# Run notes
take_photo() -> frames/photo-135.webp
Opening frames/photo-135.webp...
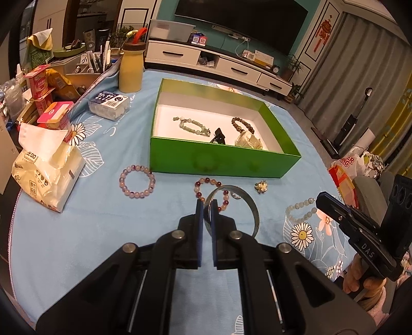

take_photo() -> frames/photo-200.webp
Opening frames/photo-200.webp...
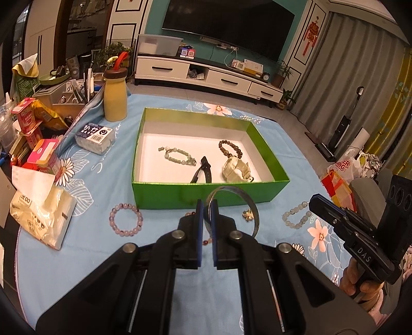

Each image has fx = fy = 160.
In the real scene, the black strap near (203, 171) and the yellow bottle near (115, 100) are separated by twenty-nine centimetres, point to point.
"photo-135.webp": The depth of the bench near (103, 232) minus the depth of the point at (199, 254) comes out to nine centimetres.
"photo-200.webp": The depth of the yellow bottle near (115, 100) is thirty-three centimetres.
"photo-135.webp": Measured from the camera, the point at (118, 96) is twenty-nine centimetres away.
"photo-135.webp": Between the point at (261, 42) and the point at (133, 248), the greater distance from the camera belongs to the point at (261, 42).
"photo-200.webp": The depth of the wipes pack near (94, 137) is twenty-seven centimetres.
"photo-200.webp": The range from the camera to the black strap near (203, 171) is thirty-three centimetres.
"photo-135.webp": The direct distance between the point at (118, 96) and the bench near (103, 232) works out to twenty-seven centimetres.
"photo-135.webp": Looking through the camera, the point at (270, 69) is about one hundred eighty-three centimetres away.
